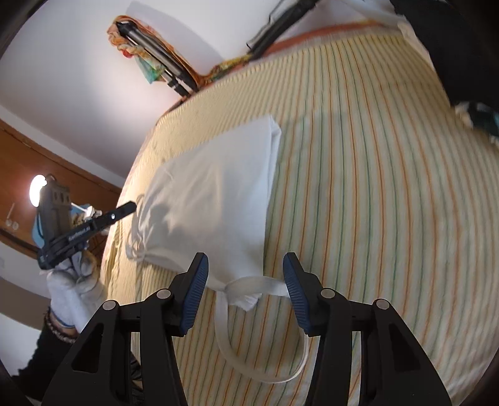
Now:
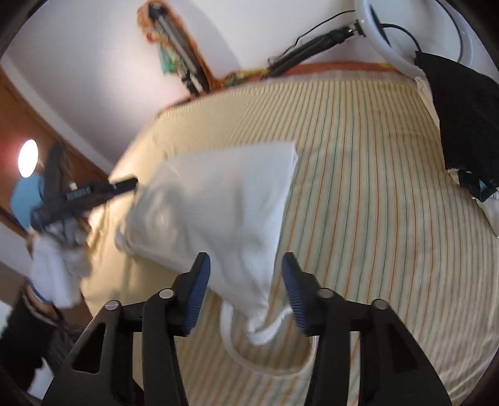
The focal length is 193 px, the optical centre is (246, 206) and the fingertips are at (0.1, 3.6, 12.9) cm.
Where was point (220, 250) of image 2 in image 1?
[212, 244]
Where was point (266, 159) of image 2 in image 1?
[247, 141]
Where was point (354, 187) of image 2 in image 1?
[348, 151]
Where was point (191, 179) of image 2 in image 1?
[183, 178]
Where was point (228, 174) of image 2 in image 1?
[214, 164]
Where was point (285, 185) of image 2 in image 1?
[265, 162]
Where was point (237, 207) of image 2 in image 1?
[224, 196]
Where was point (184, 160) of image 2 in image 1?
[176, 160]
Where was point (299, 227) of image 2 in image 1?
[290, 206]
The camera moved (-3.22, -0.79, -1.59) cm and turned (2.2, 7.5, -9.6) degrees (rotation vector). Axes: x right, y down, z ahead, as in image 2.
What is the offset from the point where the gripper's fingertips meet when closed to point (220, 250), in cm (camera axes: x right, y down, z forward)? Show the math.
Match in image 1: (212, 244)
Lens distortion: small
With the camera's turn undone = (212, 244) rotated by (-2.2, -7.5, 9.6) degrees = (178, 245)
Shift in x = 178 - 220 = -42 px
Pixels from centre = 178 - 246 = -68 px
Depth = (focal length * move right - pixels from centre * move ahead) / shift = (193 * (-3.22) - (-68) * (-1.59)) / (-42) = (-621.46 - 108.12) / (-42) = -729.58 / (-42) = 17.4 cm
Right of the camera = (x - centre x) * depth / focal length = (220 - 246) * 17.4 / 193 = -2.3 cm
Down from the camera = (y - centre y) * depth / focal length = (250 - 206) * 17.4 / 193 = 4.0 cm
Offset = (right, down, depth) - fingertips = (-2.3, 4.0, 17.4) - (0.1, 3.6, 12.9) = (-2.4, 0.4, 4.5) cm
Between the fingers? no
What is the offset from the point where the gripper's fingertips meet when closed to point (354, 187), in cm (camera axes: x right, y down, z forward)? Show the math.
Match in image 1: (348, 151)
Lens distortion: large, but it mostly cancels out here
With the camera's turn undone = (348, 151) rotated by (-2.2, -7.5, 9.6) degrees = (323, 176)
Shift in x = 323 - 354 = -31 px
Pixels from centre = 323 - 246 = 77 px
Depth = (focal length * move right - pixels from centre * move ahead) / shift = (193 * (-3.22) - 77 * (-1.59)) / (-31) = (-621.46 - (-122.43)) / (-31) = -499.03 / (-31) = 16.1 cm
Right of the camera: about 10.3 cm
Down from the camera: about -1.8 cm
Offset = (right, down, depth) - fingertips = (10.3, -1.8, 16.1) - (0.1, 3.6, 12.9) = (10.2, -5.4, 3.2) cm
Between the fingers? no
